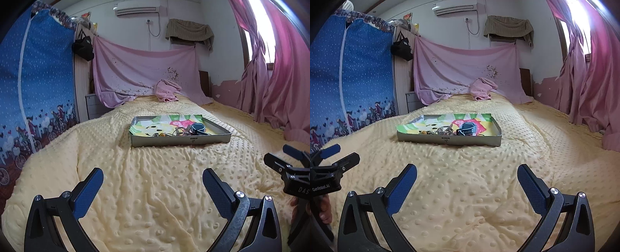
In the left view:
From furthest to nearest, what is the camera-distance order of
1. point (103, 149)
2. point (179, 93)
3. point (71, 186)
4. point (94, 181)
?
point (179, 93) > point (103, 149) > point (71, 186) > point (94, 181)

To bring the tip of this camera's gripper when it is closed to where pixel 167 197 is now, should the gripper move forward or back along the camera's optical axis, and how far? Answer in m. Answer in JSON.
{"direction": "forward", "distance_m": 0.056}

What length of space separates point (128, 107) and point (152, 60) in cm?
112.2

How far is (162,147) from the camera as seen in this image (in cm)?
32.8

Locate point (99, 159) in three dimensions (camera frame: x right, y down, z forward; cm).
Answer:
(-13.1, 5.9, 26.5)

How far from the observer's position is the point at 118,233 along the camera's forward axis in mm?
123

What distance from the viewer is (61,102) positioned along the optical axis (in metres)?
0.798

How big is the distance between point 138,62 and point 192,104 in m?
1.102

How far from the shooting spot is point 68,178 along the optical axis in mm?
151

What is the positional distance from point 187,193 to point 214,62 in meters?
2.070

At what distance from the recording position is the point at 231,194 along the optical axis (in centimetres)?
6.2

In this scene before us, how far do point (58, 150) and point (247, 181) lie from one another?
42.8 cm

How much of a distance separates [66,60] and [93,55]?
1.473 feet

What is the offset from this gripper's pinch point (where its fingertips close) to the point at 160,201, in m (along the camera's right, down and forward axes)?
(0.012, 0.076, 0.049)

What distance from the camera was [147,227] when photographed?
137 millimetres

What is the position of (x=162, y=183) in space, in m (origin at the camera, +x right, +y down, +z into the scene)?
(0.018, 0.094, 0.219)

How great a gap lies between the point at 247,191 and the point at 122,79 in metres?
1.703

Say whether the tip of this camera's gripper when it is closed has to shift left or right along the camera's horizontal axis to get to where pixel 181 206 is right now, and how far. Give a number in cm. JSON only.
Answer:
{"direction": "right", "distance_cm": 4.6}

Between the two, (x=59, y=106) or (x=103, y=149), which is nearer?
(x=103, y=149)

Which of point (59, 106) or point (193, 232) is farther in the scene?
point (59, 106)

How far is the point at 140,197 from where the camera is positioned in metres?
0.186

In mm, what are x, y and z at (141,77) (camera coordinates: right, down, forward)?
(-165, -820, 1568)

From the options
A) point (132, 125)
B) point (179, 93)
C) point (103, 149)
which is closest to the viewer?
point (103, 149)

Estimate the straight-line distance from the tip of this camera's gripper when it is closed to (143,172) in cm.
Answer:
12.2

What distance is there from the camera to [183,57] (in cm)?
160.8

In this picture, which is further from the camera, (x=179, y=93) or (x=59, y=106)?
(x=179, y=93)

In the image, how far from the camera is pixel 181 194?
0.620ft
